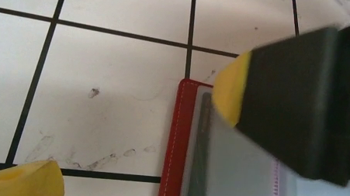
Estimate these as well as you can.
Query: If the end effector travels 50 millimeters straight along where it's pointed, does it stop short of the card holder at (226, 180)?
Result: yes
